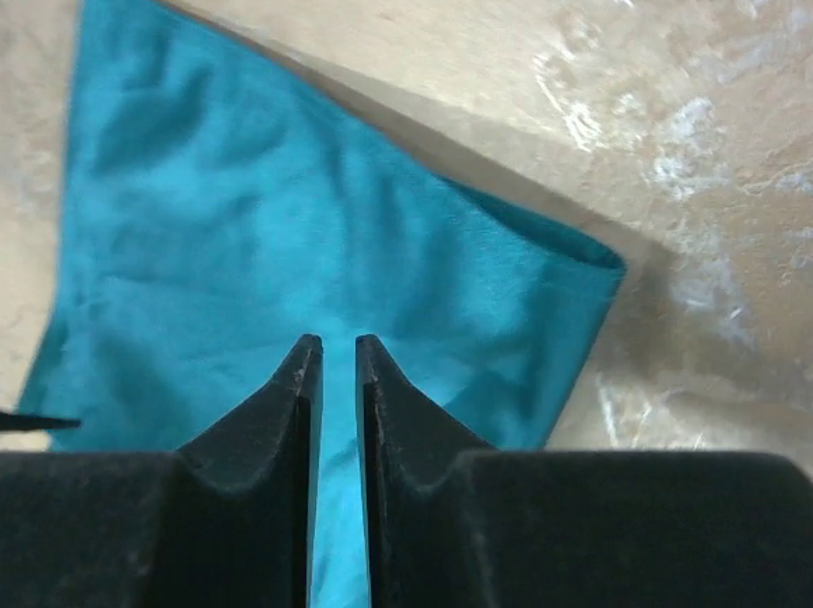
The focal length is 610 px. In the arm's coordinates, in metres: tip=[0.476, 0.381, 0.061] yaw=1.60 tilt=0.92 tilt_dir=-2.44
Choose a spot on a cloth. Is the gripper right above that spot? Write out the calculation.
Cloth: at (260, 229)
Spot straight below the gripper: (425, 310)
Gap right in the picture ≈ -0.069 m
Gap up in the picture ≈ 0.018 m
Picture right, in the arm's axes = (cos(yaw), sin(yaw)) = (cos(1.60), sin(1.60)) = (-0.029, 1.000)
Picture up, in the arm's axes = (-sin(yaw), cos(yaw)) = (-1.000, -0.029)
Move = gap right × picture right + gap up × picture up = -0.069 × (-0.029, 1.000) + 0.018 × (-1.000, -0.029) = (-0.016, -0.070) m
Goal = tip + move = (0.476, 0.381) + (-0.016, -0.070) = (0.460, 0.311) m
Distance to move = √((-0.016)² + (-0.070)²) = 0.072 m
Lined up (within 0.02 m)? 0.072 ≥ 0.02, so no
